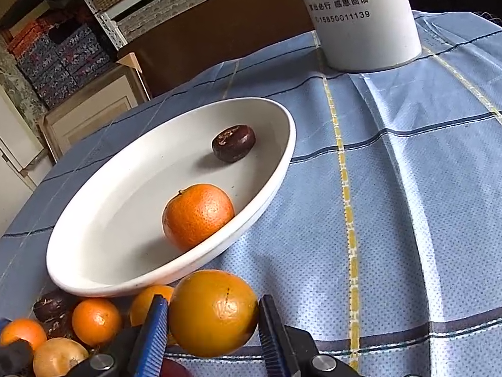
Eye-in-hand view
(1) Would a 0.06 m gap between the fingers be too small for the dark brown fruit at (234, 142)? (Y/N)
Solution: N
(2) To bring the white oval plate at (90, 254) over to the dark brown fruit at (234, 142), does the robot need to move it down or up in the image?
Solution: up
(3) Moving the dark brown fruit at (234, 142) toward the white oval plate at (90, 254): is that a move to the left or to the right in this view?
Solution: left
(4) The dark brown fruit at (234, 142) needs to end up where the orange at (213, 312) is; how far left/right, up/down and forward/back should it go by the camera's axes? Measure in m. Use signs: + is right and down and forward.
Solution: [-0.018, 0.105, -0.168]
